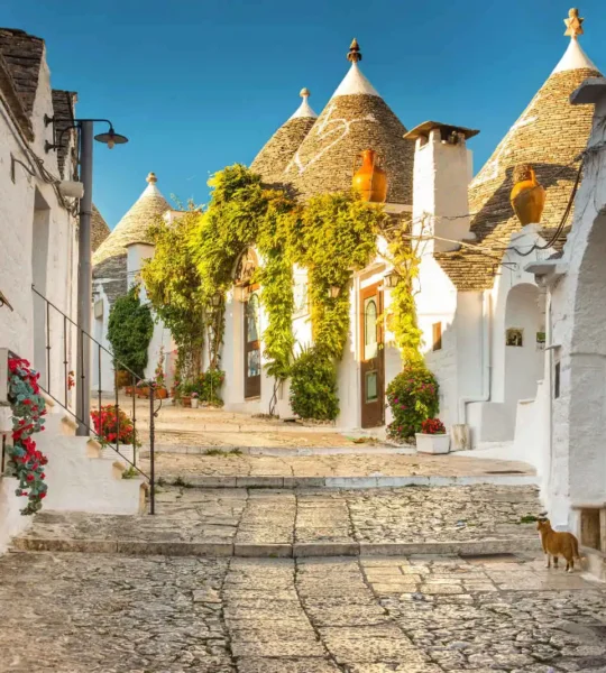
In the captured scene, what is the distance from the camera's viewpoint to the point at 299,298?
56.9 feet

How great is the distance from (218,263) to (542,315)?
8.39 metres

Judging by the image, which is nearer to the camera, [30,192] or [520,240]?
[30,192]

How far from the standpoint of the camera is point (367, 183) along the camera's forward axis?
54.2 feet

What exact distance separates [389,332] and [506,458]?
11.3 feet

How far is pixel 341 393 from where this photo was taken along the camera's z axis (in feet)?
54.3

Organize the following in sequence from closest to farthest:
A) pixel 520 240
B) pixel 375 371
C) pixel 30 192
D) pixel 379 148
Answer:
pixel 30 192 < pixel 520 240 < pixel 375 371 < pixel 379 148

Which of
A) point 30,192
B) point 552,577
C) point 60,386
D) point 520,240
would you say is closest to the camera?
point 552,577

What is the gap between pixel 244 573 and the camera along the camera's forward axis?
663 cm

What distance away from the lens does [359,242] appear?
51.8ft

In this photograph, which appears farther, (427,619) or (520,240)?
(520,240)

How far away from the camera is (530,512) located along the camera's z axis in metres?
8.70

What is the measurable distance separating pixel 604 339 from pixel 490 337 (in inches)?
248

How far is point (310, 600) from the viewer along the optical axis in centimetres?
582

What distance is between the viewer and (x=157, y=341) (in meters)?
24.7

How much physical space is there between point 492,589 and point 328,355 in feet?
33.9

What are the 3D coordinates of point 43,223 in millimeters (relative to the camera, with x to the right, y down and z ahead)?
(-2758, -1197, 9742)

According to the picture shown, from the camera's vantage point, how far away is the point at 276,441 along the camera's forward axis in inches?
541

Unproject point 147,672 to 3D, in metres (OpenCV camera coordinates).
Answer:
(-0.72, 1.56, 4.25)

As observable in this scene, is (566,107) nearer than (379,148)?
Yes

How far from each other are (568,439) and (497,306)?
626 centimetres

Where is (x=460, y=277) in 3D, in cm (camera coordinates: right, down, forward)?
(238, -89, 1383)

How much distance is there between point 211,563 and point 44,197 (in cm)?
441
